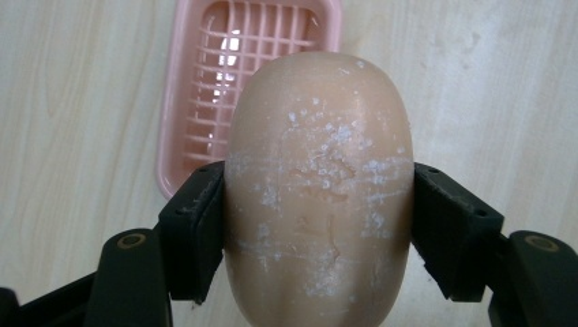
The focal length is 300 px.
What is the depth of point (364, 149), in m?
0.07
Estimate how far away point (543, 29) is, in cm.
16.5
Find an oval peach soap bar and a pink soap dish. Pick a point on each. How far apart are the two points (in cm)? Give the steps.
Oval peach soap bar: pixel (319, 164), depth ≈ 7.3 cm
Pink soap dish: pixel (233, 34), depth ≈ 16.2 cm
Gap in the image plane ≈ 8.1 cm
Depth gap = 16.2 − 7.3 = 8.9 cm
Distance = √(gap in the image plane² + depth gap²) = √(8.1² + 8.9²) = 12.0 cm
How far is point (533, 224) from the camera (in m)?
0.17
